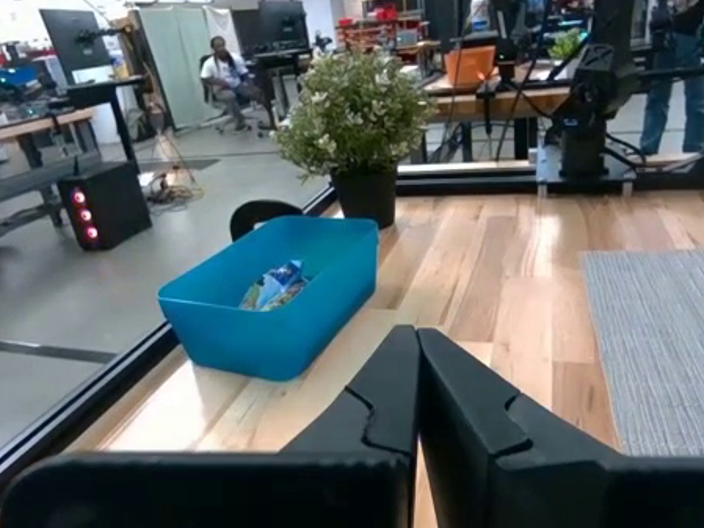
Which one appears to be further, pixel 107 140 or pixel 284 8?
pixel 284 8

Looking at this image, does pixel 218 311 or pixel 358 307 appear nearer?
pixel 218 311

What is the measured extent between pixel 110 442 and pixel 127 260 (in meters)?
3.09

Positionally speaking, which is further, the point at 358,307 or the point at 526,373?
the point at 358,307

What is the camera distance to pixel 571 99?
64.6 centimetres

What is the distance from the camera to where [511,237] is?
1.946ft

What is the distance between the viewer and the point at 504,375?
0.36 m

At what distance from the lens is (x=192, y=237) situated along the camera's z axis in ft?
11.29

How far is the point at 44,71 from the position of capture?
3.85 meters

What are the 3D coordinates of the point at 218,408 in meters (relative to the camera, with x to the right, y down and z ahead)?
(-0.099, 0.108, 0.383)

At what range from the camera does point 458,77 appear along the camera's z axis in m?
2.11

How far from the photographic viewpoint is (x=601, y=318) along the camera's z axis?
0.41m

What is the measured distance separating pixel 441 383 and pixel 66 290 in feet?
10.63

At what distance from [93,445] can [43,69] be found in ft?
14.35

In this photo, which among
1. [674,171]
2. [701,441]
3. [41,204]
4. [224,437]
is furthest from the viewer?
[41,204]

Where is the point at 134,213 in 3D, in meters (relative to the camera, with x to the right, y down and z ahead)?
(-1.495, -0.345, 3.564)

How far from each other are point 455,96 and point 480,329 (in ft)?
5.24

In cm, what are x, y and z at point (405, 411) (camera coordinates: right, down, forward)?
(0.7, 2.0, 6.8)

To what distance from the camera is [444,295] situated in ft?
1.60

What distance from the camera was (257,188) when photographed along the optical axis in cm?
426.7

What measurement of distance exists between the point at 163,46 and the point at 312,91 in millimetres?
4601

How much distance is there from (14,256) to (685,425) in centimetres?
411.8

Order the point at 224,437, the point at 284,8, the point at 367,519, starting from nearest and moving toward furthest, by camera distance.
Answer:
the point at 367,519 < the point at 224,437 < the point at 284,8
